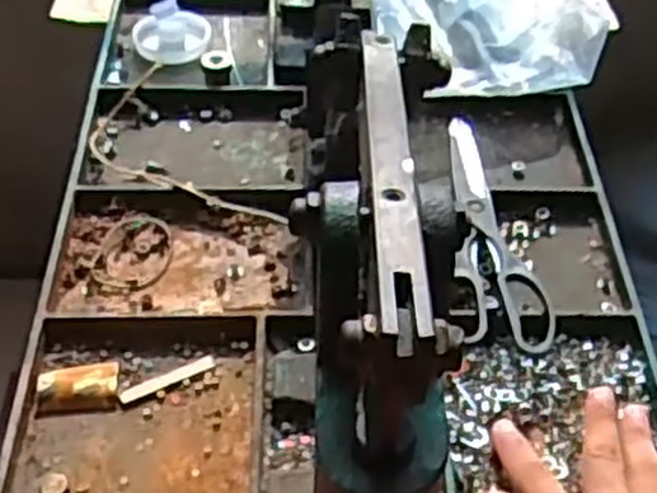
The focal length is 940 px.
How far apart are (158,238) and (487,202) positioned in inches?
8.46

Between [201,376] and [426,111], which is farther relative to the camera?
[426,111]

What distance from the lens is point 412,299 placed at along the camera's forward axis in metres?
0.240

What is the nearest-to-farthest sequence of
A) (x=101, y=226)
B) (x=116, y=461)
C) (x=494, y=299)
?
(x=116, y=461), (x=494, y=299), (x=101, y=226)

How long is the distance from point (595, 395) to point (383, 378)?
0.300 metres

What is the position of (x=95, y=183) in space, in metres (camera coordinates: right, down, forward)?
(-0.158, -0.042, 0.648)

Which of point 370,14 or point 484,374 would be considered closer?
point 484,374

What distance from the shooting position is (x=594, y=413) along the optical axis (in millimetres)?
489

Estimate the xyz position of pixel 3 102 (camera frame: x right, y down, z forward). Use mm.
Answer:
(-437, -193, 1295)

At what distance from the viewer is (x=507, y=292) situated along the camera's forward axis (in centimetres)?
55.7

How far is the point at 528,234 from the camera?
0.620m

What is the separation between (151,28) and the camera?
0.775 metres

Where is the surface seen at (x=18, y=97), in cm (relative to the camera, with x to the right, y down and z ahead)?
(-41.3, -19.8, 128.4)

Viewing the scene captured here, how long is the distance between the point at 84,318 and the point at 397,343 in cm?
36.5

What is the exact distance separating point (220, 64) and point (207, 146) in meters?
0.076

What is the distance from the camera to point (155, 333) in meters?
0.553

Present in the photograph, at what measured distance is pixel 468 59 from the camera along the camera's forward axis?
2.391 ft

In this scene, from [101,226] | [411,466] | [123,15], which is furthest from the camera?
[123,15]

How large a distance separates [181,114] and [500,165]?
0.239 m

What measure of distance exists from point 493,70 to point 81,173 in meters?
0.303

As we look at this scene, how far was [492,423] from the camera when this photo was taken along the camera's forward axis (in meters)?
0.502

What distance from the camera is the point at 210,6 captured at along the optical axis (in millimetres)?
812

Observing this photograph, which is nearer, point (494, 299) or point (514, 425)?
point (514, 425)
